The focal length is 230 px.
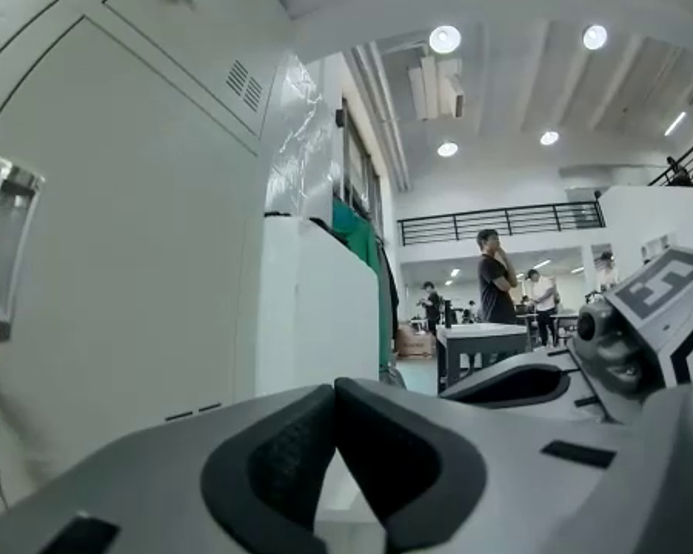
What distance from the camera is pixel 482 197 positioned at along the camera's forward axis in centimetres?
550.6

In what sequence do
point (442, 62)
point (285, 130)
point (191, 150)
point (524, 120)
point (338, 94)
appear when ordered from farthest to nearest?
1. point (524, 120)
2. point (442, 62)
3. point (338, 94)
4. point (285, 130)
5. point (191, 150)

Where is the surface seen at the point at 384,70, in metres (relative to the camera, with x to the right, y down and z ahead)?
(0.691, -3.481, 3.082)

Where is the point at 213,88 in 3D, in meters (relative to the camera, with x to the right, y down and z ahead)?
(-0.157, -0.226, 0.202)

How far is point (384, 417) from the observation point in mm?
75

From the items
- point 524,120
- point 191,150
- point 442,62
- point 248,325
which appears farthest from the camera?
point 524,120

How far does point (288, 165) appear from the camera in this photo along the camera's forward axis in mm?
512

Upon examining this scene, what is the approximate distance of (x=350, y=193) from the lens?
10.035 ft

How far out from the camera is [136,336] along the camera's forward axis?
138mm

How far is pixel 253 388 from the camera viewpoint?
0.847 ft

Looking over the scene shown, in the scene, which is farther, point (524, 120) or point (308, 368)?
point (524, 120)

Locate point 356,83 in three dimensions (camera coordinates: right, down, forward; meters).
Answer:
(0.205, -3.140, 3.090)

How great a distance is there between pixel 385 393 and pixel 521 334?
4.063ft

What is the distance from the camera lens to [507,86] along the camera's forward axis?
335.3 cm

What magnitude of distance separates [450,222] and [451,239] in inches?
18.16

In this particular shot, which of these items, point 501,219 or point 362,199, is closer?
point 362,199

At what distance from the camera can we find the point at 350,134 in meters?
3.857

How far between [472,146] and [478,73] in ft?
7.849

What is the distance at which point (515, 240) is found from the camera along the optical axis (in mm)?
5291

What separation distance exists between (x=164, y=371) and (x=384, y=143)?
5.597 meters

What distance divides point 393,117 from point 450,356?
15.065ft

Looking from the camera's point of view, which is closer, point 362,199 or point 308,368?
point 308,368

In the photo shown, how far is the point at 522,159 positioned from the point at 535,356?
7.492 meters
